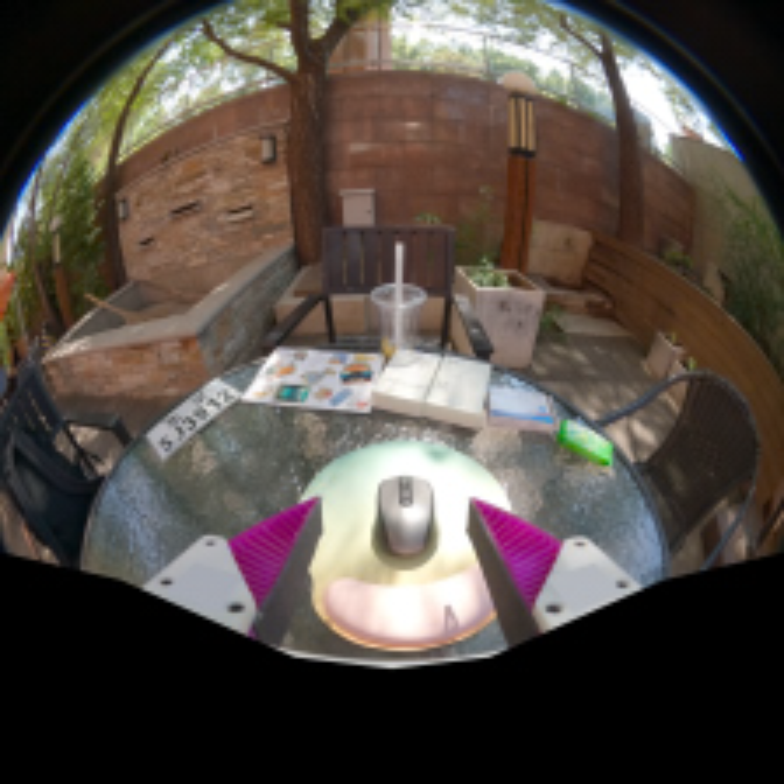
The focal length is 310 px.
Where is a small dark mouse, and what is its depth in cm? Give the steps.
Pixel: (404, 502)
Endpoints: (379, 516), (432, 516)
Size in the image = 432 - 379 = 53 px
Real size ≈ 4.8 cm
Distance from the camera = focal length · real size / size in the image = 310 · 4.8 / 53 = 28.1 cm
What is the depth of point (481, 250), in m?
3.00
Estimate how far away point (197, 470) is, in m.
0.33
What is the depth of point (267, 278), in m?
2.20
